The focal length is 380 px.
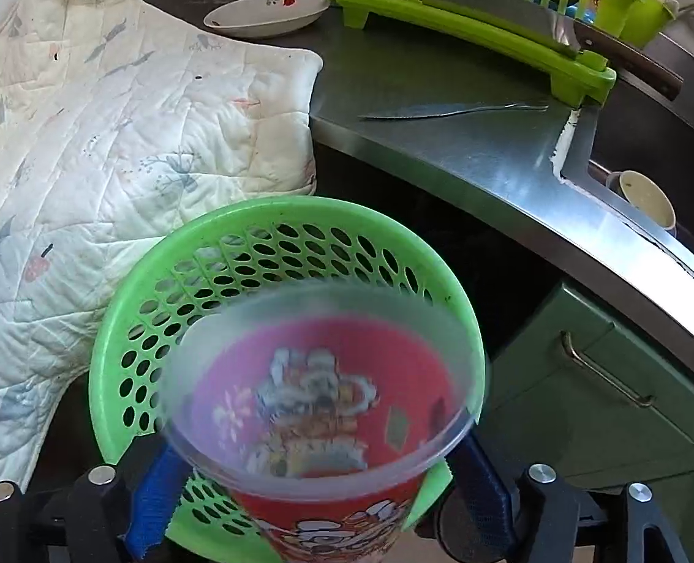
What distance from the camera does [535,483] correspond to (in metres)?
0.069

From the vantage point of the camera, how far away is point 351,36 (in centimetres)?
42.4

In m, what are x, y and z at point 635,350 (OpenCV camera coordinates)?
(0.258, 0.056, 0.258)

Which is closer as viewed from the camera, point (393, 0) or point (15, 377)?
point (15, 377)

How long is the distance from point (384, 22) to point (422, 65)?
158 millimetres

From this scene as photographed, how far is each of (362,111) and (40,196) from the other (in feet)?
1.036

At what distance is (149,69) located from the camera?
14.86 inches

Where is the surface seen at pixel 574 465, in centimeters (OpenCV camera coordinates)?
(36.0, 27.6, 45.5)

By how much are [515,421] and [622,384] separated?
20.6cm

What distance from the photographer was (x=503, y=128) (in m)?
0.313

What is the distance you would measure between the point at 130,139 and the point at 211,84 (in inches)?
4.10

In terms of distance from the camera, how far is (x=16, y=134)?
0.343m

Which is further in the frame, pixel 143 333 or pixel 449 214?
pixel 449 214

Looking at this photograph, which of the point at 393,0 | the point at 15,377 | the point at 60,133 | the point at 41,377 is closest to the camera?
the point at 15,377

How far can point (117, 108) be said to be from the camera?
33.2 centimetres

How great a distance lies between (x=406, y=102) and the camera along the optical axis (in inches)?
12.96

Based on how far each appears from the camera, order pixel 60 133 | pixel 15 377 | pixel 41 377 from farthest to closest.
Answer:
pixel 60 133 → pixel 41 377 → pixel 15 377

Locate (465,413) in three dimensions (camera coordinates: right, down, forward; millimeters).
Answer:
(33, 36, 95)

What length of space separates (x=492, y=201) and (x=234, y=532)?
29.3 cm

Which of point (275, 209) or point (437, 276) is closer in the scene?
point (437, 276)

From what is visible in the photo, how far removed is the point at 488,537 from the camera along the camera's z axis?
0.068 metres

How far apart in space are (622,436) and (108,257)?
1.896 feet

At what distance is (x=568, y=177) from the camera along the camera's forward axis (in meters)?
0.279
